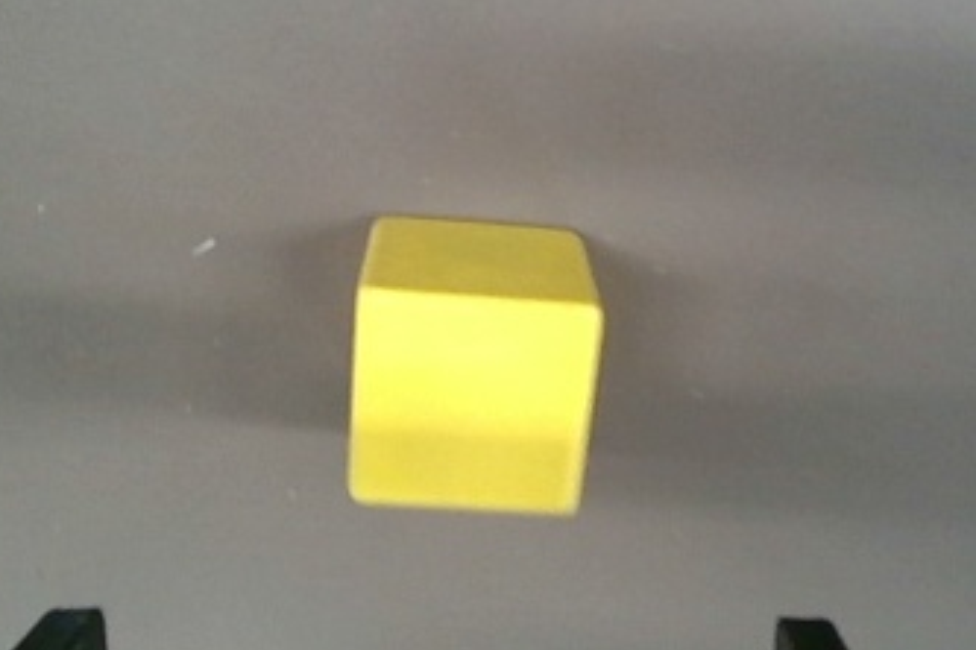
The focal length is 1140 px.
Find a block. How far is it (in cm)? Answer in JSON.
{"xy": [476, 364], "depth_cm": 22.9}
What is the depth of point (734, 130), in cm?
26.6
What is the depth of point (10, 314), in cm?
27.7
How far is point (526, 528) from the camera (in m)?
0.300
